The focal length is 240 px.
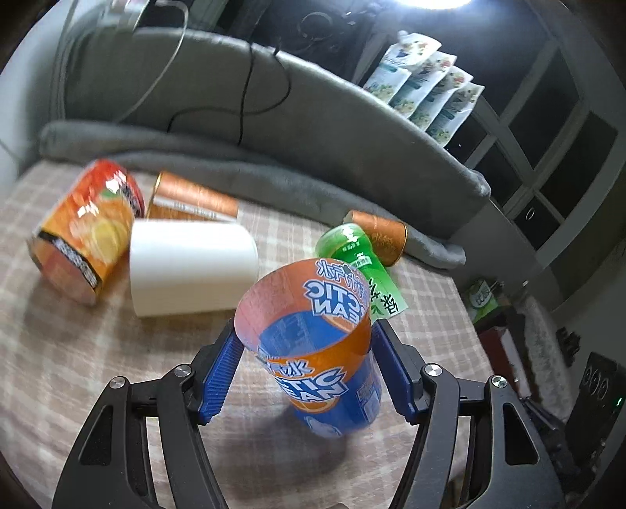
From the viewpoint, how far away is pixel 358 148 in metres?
0.318

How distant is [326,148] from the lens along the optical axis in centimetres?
31.4

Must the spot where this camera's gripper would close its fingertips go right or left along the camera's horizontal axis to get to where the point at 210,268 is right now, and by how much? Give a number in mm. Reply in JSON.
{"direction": "left", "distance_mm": 64}

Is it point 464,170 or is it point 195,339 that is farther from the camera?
point 464,170

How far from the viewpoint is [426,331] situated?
309mm

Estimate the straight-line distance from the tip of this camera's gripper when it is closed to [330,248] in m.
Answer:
0.135

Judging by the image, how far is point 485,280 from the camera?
64.5cm

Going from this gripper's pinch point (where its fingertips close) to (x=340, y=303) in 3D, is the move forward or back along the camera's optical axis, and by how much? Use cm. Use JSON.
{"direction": "back", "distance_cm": 2.8}

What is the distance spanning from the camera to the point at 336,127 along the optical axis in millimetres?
291

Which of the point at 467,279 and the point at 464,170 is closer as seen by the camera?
the point at 464,170

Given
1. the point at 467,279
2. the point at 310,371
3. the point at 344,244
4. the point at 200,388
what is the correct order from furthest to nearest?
the point at 467,279 → the point at 344,244 → the point at 310,371 → the point at 200,388

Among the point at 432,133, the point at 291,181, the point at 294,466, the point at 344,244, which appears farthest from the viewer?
the point at 432,133

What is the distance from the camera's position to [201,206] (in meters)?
0.189

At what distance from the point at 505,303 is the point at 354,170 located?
73.3 centimetres

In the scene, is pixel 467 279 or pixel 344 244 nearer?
pixel 344 244

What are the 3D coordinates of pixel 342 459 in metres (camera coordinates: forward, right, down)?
(0.148, 0.028, 0.165)

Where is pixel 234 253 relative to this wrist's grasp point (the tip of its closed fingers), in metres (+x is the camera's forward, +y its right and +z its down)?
(0.032, -0.051, -0.040)

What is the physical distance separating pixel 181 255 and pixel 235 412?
0.385 feet

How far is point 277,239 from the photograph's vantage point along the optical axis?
0.290 meters

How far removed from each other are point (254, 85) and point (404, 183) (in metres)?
0.279

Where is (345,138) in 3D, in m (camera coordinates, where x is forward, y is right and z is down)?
(0.305, 0.051, -0.170)

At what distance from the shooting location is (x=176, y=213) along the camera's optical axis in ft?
0.570

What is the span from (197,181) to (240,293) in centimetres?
18.2

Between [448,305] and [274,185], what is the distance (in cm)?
35.9

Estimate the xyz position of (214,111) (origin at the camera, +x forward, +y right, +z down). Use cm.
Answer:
(25.1, -12.1, -19.3)

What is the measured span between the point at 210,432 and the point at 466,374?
0.353 meters

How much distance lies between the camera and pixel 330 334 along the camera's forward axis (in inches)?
3.57
